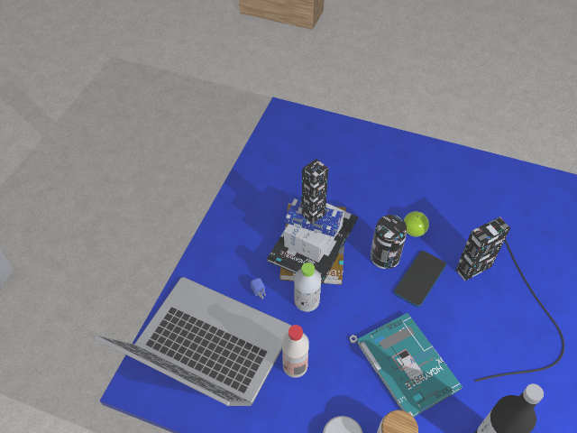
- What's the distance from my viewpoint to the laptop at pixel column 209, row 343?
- Approximately 1.44 m
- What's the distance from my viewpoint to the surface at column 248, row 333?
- Approximately 1.45 m
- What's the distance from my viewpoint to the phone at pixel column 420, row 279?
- Approximately 1.54 m
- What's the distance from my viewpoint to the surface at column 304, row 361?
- Approximately 1.34 m
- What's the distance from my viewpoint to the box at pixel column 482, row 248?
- Approximately 1.44 m
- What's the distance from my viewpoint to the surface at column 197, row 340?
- Approximately 1.44 m
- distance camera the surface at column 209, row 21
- Approximately 3.67 m
